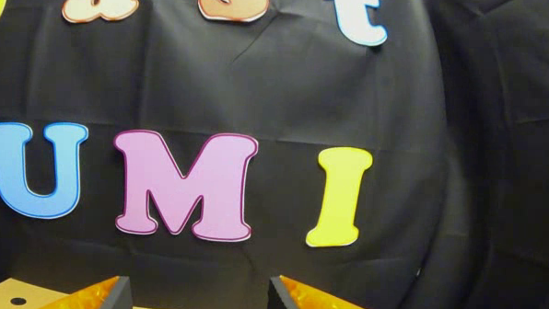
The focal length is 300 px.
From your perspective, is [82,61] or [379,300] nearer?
[82,61]

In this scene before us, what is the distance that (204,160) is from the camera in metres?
0.68

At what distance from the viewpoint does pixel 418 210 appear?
33.28 inches

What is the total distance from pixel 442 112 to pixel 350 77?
36.3 centimetres

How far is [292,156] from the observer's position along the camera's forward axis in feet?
2.38

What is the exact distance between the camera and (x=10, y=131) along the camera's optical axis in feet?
1.80

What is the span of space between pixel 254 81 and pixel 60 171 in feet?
1.85

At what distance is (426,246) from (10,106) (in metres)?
1.38

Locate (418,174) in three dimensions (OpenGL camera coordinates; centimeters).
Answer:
(44.9, -6.7, -82.7)

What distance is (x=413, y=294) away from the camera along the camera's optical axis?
87.2cm

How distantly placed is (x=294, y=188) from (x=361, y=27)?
54.4 cm

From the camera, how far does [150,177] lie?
65.8cm

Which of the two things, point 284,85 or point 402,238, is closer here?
point 284,85

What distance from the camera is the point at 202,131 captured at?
0.67 metres

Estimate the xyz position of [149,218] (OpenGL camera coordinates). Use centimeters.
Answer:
(-30.5, -18.7, -67.4)

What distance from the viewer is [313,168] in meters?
0.74

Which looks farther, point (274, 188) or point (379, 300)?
point (379, 300)

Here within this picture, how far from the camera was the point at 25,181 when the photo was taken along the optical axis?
58.3 centimetres

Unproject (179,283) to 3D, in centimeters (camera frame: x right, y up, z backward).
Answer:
(-24.6, -42.0, -72.8)

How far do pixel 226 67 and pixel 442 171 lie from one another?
754mm

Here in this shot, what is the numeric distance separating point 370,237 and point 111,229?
28.77 inches
